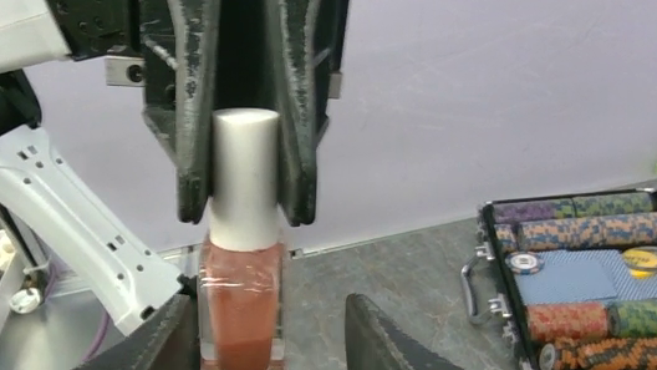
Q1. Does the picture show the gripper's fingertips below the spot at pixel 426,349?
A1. no

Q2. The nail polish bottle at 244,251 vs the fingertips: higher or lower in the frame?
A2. higher

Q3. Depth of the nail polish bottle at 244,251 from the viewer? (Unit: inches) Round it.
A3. 5

